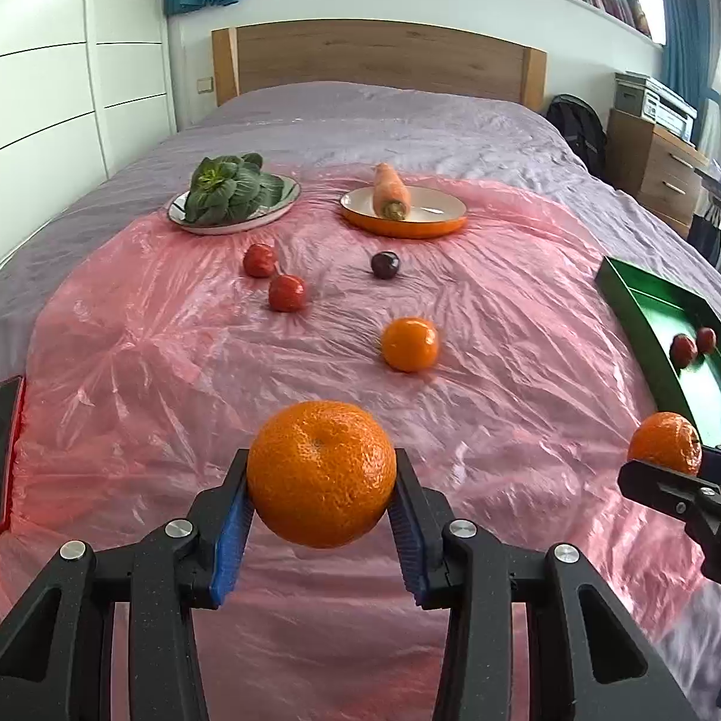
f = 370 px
What would you say the width of the round orange mandarin is in inches?
About 1.7 inches across.
Looking at this photo, what's the depth of the round orange mandarin in inches?
The depth is 3.6 inches.
What's the range from the camera to the crinkled pink plastic sheet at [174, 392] in inches?
Roughly 9.4 inches.
